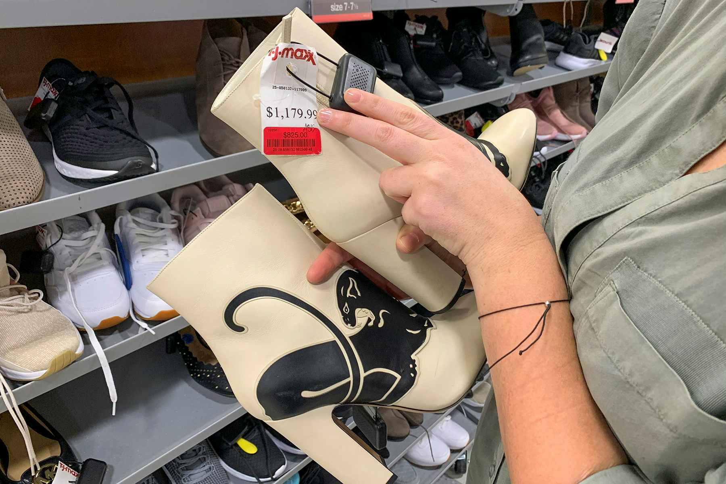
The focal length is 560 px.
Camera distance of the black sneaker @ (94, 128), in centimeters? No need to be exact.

That's 74 cm.

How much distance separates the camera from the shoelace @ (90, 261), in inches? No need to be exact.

The camera is 32 in from the shoelace @ (90, 261).

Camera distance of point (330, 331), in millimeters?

I'd say 624 mm.

